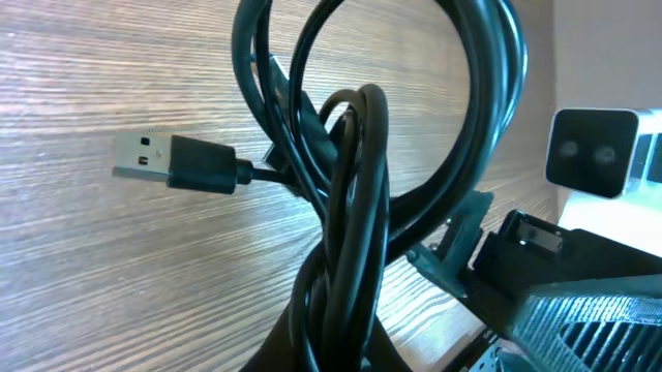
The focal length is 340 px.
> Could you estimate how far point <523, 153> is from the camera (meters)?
Roughly 0.630 meters from the viewpoint.
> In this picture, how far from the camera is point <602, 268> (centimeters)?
Maybe 14.7 centimeters.
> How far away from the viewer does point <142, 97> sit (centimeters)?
Estimated at 20.7 centimeters.
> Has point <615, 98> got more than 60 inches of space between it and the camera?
No
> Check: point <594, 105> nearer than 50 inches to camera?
Yes
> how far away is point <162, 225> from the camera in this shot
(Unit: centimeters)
Estimated at 21.6 centimeters.
